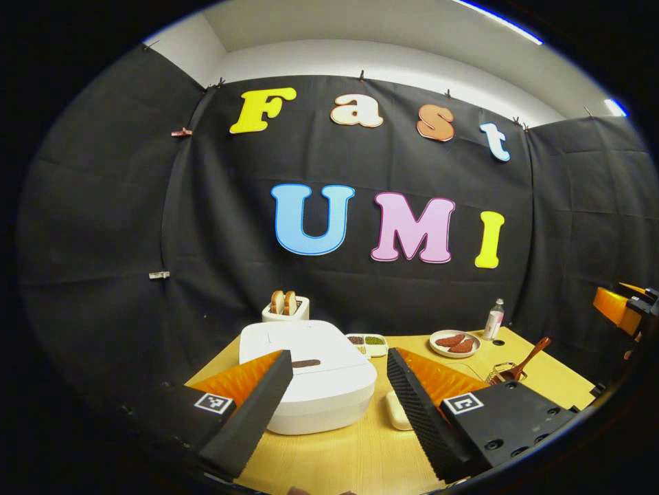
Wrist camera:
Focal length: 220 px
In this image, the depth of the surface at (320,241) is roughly 85.4 cm.
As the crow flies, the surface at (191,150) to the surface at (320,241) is 81.6 cm.
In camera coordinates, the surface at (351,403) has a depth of 25.3 cm.
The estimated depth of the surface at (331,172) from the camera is 84.0 cm.
